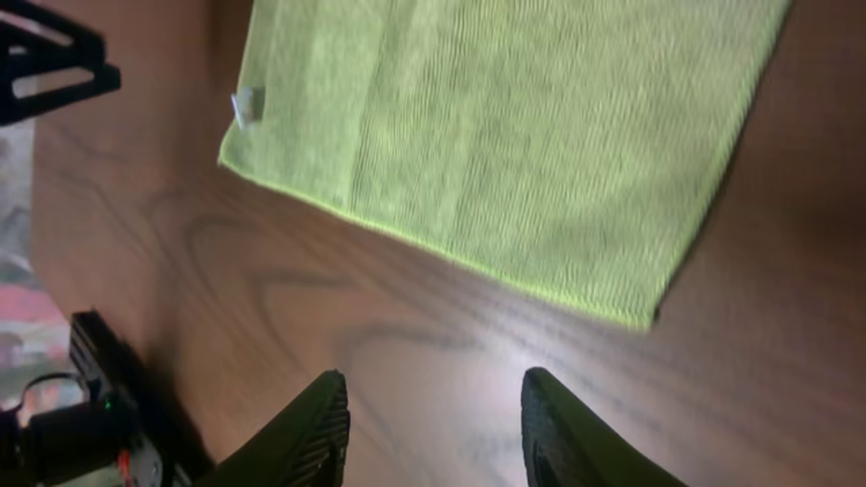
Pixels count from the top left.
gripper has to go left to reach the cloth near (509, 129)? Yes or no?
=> No
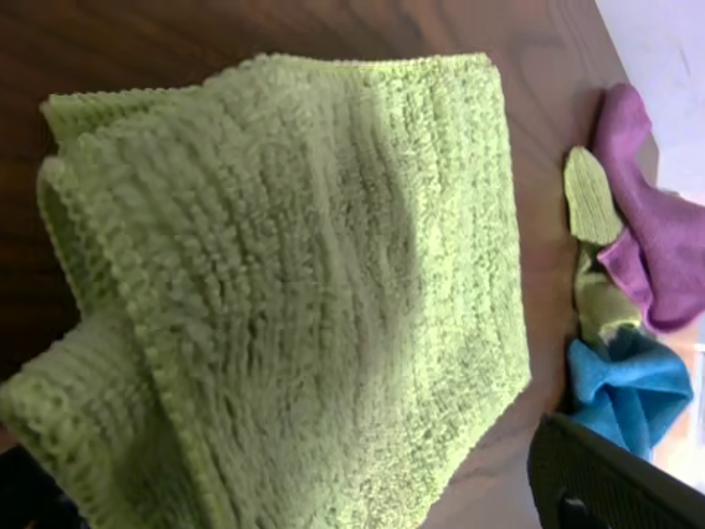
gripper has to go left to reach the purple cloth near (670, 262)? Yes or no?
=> No
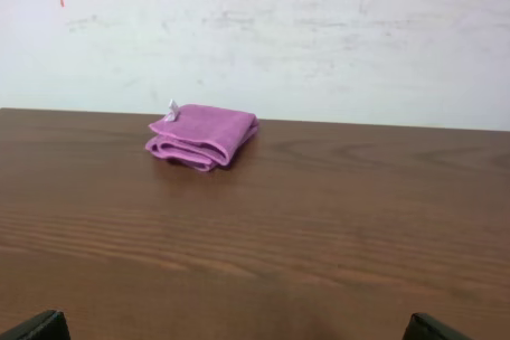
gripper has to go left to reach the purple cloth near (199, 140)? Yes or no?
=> Yes
